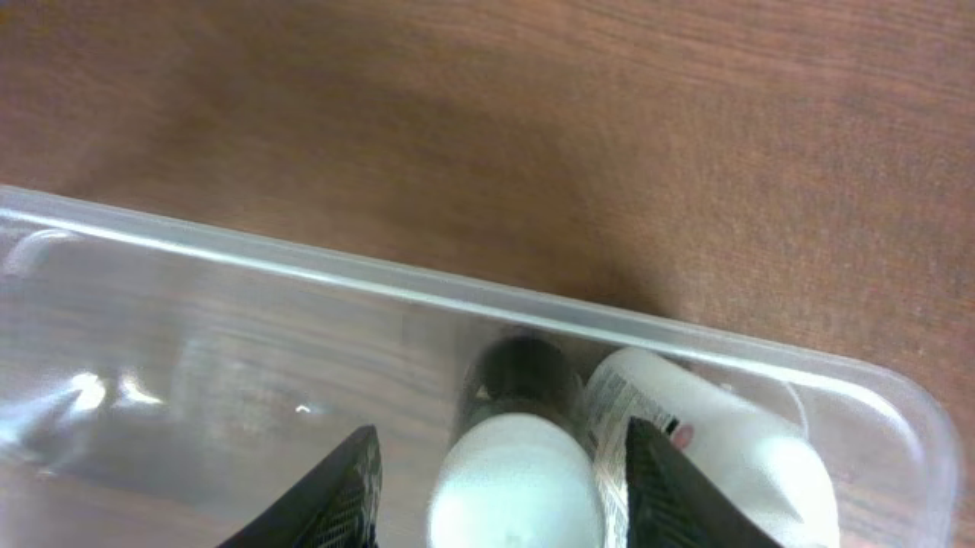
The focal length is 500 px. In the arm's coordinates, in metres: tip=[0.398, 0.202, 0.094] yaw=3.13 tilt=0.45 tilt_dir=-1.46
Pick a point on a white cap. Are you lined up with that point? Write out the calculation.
White cap: pixel (515, 495)
Where the gripper would land: (482, 453)
Error right in the image: about 0.006 m
Error up in the image: about -0.002 m
Image right, in the arm's axes = (cos(yaw), sin(yaw)) = (cos(3.13), sin(3.13)) = (-1.000, 0.012)
Image up, in the arm's axes = (-sin(yaw), cos(yaw)) = (-0.012, -1.000)
Move = error right * image right + error up * image up = 0.006 * (-1.000, 0.012) + (-0.002) * (-0.012, -1.000) = (-0.006, 0.002) m
Target = tip + move = (0.398, 0.202) + (-0.006, 0.002) = (0.392, 0.204) m
Distance to move = sqrt((-0.006)^2 + 0.002^2) = 0.006 m
Lined up (within 0.02 m)? 0.006 < 0.02, so yes
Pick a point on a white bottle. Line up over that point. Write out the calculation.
White bottle: pixel (739, 442)
Where the gripper would land: (482, 453)
Error right in the image: about 0.050 m
Error up in the image: about 0.002 m
Image right, in the arm's axes = (cos(yaw), sin(yaw)) = (cos(3.13), sin(3.13)) = (-1.000, 0.012)
Image up, in the arm's axes = (-sin(yaw), cos(yaw)) = (-0.012, -1.000)
Move = error right * image right + error up * image up = 0.050 * (-1.000, 0.012) + 0.002 * (-0.012, -1.000) = (-0.050, -0.001) m
Target = tip + move = (0.398, 0.202) + (-0.050, -0.001) = (0.348, 0.201) m
Distance to move = sqrt((-0.050)^2 + (-0.001)^2) = 0.050 m
Lined up before moving (within 0.02 m)? 0.050 >= 0.02, so no
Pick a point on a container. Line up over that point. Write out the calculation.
Container: pixel (207, 344)
Where the gripper would land: (482, 453)
Error right in the image: about -0.123 m
Error up in the image: about 0.006 m
Image right, in the arm's axes = (cos(yaw), sin(yaw)) = (cos(3.13), sin(3.13)) = (-1.000, 0.012)
Image up, in the arm's axes = (-sin(yaw), cos(yaw)) = (-0.012, -1.000)
Move = error right * image right + error up * image up = -0.123 * (-1.000, 0.012) + 0.006 * (-0.012, -1.000) = (0.123, -0.007) m
Target = tip + move = (0.398, 0.202) + (0.123, -0.007) = (0.521, 0.195) m
Distance to move = sqrt(0.123^2 + (-0.007)^2) = 0.123 m
Lined up before moving (within 0.02 m)? 0.123 >= 0.02, so no
